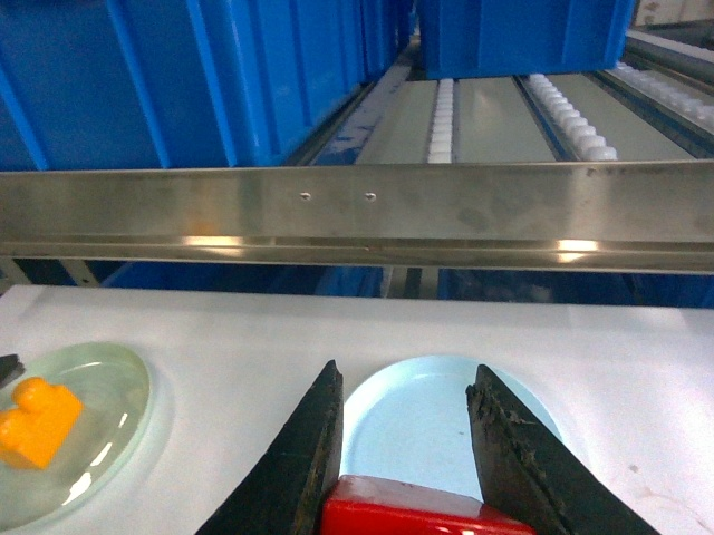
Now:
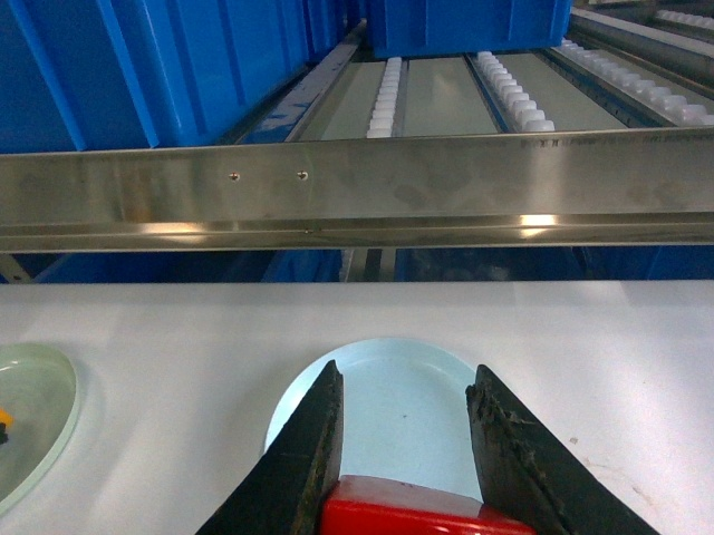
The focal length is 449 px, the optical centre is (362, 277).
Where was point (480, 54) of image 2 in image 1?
[532, 76]
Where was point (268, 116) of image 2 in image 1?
[334, 138]
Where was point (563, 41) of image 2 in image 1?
[618, 64]
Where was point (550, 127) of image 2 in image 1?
[612, 154]
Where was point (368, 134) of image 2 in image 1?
[429, 157]
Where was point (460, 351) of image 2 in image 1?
[516, 372]
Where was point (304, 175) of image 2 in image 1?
[371, 196]
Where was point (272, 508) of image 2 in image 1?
on the gripper
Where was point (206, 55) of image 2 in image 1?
[282, 81]
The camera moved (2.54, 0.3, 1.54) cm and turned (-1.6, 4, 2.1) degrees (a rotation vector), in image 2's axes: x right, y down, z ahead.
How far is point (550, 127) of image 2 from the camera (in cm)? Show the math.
Match in image 1: (612, 154)
Lens distortion: small
With the camera's turn undone = (612, 154) rotated by (1.6, -4, -2.1) degrees = (570, 137)
Disparity in x = 570 - 550 = 20 px
Pixels from centre = 570 - 362 = 208 px
Depth = (focal length · move right - pixels from centre · move ahead) / disparity = (449 · 2.54 - 208 · 1.54) / 20 = (1140.46 - 320.32) / 20 = 820.14 / 20 = 41.0 cm
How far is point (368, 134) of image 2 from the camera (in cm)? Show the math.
Match in image 1: (429, 157)
Lens distortion: small
With the camera's turn undone = (429, 157) rotated by (1.6, -4, -2.1) degrees = (393, 143)
Disparity in x = 393 - 368 = 25 px
Pixels from centre = 393 - 362 = 31 px
Depth = (focal length · move right - pixels from centre · move ahead) / disparity = (449 · 2.54 - 31 · 1.54) / 25 = (1140.46 - 47.74) / 25 = 1092.72 / 25 = 43.7 cm
